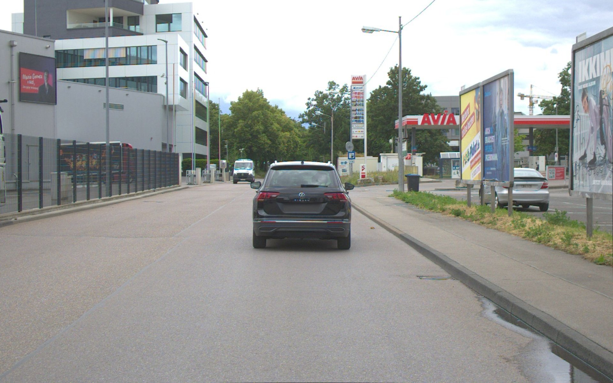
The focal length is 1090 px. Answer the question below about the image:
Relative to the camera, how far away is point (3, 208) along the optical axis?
2701 cm

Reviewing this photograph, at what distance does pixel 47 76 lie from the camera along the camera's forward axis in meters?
68.7

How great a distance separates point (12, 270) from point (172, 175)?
1863 inches

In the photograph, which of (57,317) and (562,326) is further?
(57,317)

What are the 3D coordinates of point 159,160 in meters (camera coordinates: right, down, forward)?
(-7.55, -1.38, 56.75)

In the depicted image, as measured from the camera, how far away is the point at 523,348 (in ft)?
31.3

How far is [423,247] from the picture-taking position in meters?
20.7

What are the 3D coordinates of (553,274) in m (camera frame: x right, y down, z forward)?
(3.33, 1.15, 14.62)

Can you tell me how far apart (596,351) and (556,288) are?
413 centimetres

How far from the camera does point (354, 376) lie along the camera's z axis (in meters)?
8.04

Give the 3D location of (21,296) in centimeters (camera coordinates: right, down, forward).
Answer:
(-324, 124, 1252)

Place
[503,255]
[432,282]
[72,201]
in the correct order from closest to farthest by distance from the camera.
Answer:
1. [432,282]
2. [503,255]
3. [72,201]

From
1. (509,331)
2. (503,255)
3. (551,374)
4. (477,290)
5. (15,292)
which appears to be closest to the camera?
(551,374)

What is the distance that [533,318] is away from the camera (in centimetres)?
1099

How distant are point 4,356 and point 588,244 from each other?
39.7 feet

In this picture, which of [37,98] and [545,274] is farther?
[37,98]

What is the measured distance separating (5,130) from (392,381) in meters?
23.6

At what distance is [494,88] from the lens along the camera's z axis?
29249 mm

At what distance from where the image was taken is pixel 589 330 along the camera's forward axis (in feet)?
31.9

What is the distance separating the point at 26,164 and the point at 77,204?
6146mm

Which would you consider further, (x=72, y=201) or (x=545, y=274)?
(x=72, y=201)

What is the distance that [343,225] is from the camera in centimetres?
1898

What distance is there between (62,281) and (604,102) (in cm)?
981
